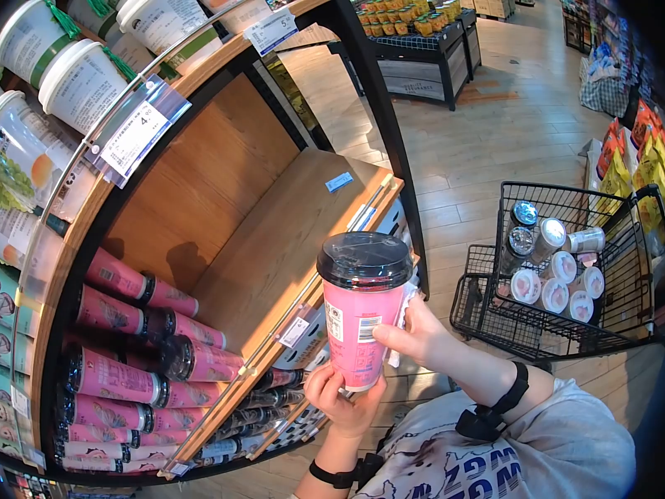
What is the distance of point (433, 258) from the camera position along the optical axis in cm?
160.9

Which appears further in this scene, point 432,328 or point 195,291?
point 195,291

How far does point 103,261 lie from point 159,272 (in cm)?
19.7

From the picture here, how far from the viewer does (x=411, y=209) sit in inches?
27.52

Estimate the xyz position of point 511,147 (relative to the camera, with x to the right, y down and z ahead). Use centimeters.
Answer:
(169.0, -94.7, 181.8)

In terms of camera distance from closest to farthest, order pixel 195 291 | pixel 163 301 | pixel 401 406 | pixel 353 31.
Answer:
pixel 353 31, pixel 163 301, pixel 195 291, pixel 401 406

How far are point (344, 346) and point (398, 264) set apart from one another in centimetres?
9.8

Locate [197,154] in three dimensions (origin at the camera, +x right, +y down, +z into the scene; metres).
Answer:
(-0.328, -0.237, 0.534)

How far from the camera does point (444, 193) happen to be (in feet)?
5.999

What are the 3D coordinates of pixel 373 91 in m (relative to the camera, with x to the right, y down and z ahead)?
(0.072, -0.266, 0.370)

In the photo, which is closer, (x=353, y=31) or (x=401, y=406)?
(x=353, y=31)

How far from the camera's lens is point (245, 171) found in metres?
0.658

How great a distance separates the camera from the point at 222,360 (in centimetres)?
42.6

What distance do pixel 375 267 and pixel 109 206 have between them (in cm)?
30.1

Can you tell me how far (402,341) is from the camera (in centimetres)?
21.0

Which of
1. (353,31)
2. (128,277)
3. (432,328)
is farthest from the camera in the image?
(128,277)

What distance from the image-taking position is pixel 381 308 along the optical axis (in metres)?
0.226

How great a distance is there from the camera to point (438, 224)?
5.634ft

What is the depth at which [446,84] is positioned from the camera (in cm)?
203.4

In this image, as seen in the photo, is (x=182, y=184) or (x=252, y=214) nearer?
(x=182, y=184)

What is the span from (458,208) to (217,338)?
1.775m

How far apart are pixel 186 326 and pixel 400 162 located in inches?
22.45

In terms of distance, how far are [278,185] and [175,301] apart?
0.433 m
